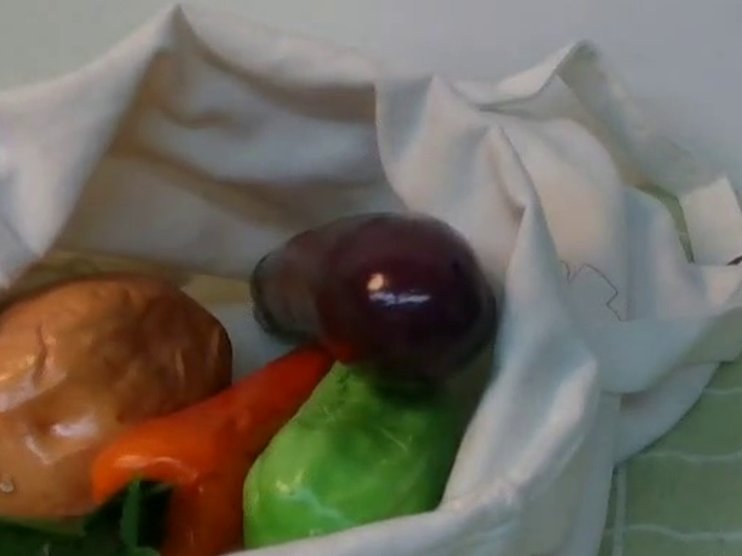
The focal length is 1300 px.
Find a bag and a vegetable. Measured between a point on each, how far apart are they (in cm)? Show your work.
Bag: pixel (232, 133), depth: about 39.1 cm
Vegetable: pixel (353, 467), depth: about 31.1 cm
Offset in the image plane: about 10.8 cm
Depth offset = 39.1 - 31.1 = 8.0 cm
Distance = sqrt(offset in the image plane^2 + depth offset^2) = sqrt(10.8^2 + 8.0^2) = 13.4 cm
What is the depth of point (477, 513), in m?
0.296
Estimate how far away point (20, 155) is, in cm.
34.6
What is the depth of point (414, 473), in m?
0.320
